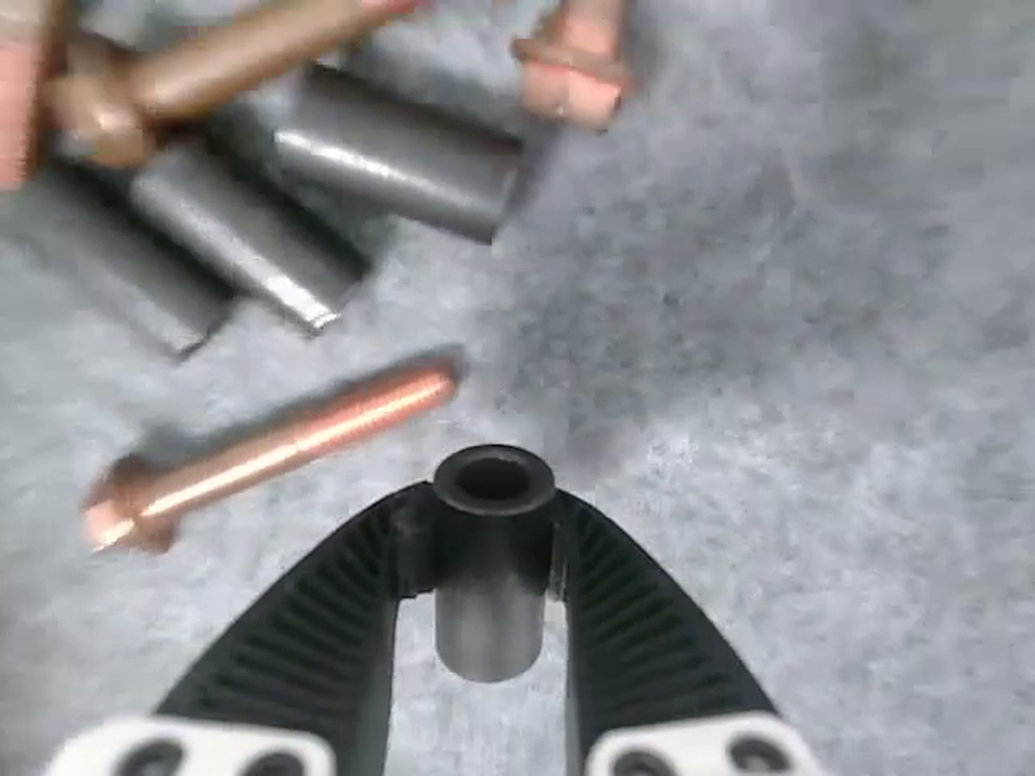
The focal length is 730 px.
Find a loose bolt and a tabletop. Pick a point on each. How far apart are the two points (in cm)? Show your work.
Loose bolt: pixel (267, 451), depth: about 13.9 cm
Tabletop: pixel (809, 324), depth: about 13.6 cm
Offset across the image: about 10.5 cm
Depth offset = 13.9 - 13.6 = 0.3 cm
Distance = sqrt(offset across the image^2 + depth offset^2) = sqrt(10.5^2 + 0.3^2) = 10.5 cm
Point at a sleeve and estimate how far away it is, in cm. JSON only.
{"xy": [490, 616], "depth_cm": 11.9}
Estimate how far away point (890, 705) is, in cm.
17.3
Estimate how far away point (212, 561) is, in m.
0.161
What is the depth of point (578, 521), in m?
0.121
